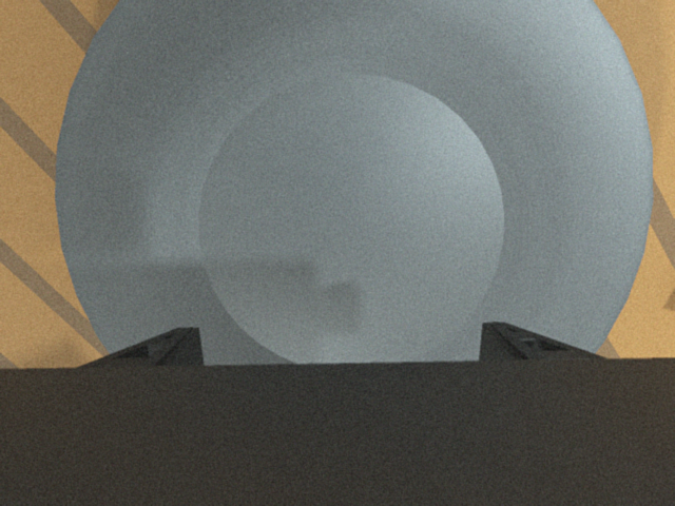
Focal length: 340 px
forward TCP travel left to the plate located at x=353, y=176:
8cm
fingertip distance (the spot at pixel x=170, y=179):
12cm
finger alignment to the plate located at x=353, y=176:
Right: 1cm, up: 4cm
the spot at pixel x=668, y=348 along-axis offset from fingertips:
8cm
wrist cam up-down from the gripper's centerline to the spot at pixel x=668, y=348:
Down: 5cm
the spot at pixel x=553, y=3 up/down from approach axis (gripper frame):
Up: 11cm
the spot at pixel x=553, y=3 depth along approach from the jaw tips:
6cm
